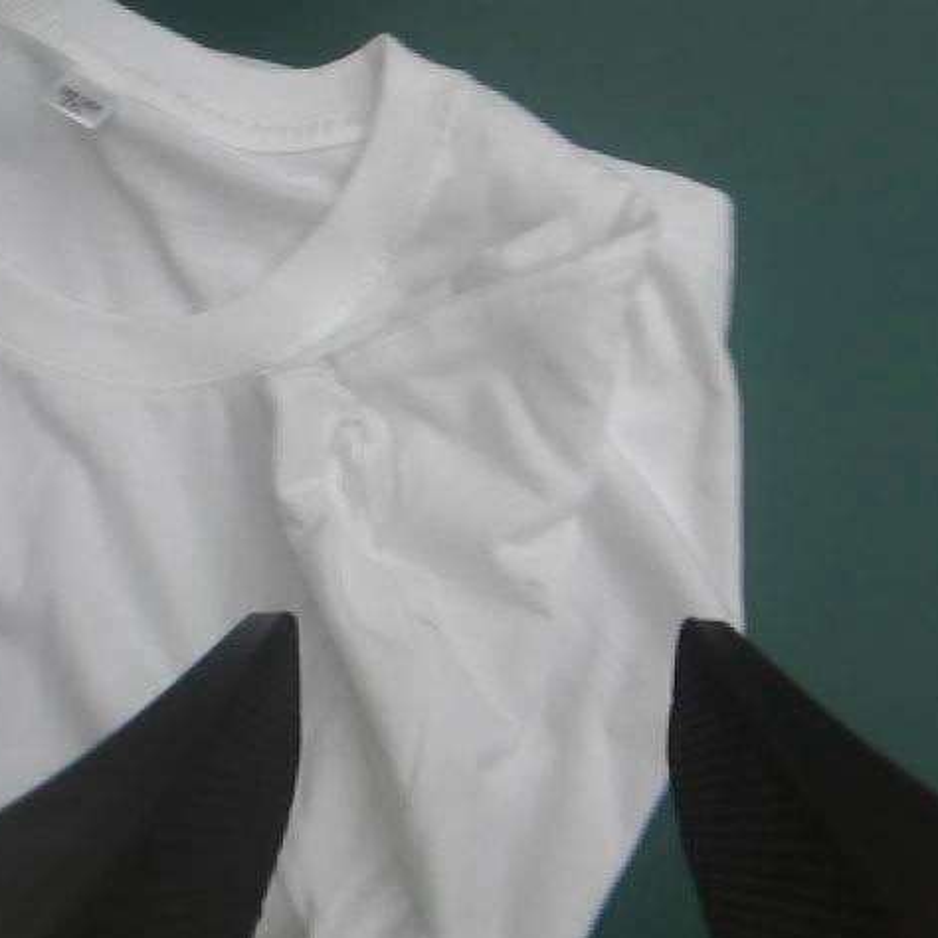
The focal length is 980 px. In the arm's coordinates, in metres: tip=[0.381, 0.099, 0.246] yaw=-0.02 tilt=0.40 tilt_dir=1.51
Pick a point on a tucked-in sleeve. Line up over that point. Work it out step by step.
Tucked-in sleeve: pixel (497, 376)
Going straight down, the gripper lands at: (466, 559)
Offset right in the picture ≈ 0.008 m
Offset up in the picture ≈ 0.054 m
Picture right, in the arm's axes = (cos(yaw), sin(yaw)) = (cos(-0.02), sin(-0.02)) = (1.000, -0.020)
Picture up, in the arm's axes = (-sin(yaw), cos(yaw)) = (0.020, 1.000)
Move = offset right · picture right + offset up · picture up = 0.008 · (1.000, -0.020) + 0.054 · (0.020, 1.000) = (0.009, 0.054) m
New position = tip + move = (0.381, 0.099) + (0.009, 0.054) = (0.390, 0.153) m
Distance to move = √(0.009² + 0.054²) = 0.055 m
Lined up already (within 0.02 m)? 0.055 ≥ 0.02, so no
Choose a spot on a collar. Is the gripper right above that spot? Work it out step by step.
Collar: pixel (240, 317)
Going straight down, the gripper lands at: (466, 559)
Offset right in the picture ≈ -0.067 m
Offset up in the picture ≈ 0.070 m
Picture right, in the arm's axes = (cos(yaw), sin(yaw)) = (cos(-0.02), sin(-0.02)) = (1.000, -0.020)
Picture up, in the arm's axes = (-sin(yaw), cos(yaw)) = (0.020, 1.000)
Move = offset right · picture right + offset up · picture up = -0.067 · (1.000, -0.020) + 0.070 · (0.020, 1.000) = (-0.066, 0.071) m
New position = tip + move = (0.381, 0.099) + (-0.066, 0.071) = (0.315, 0.170) m
Distance to move = √((-0.066)² + 0.071²) = 0.097 m
Lined up (within 0.02 m)? 0.097 ≥ 0.02, so no
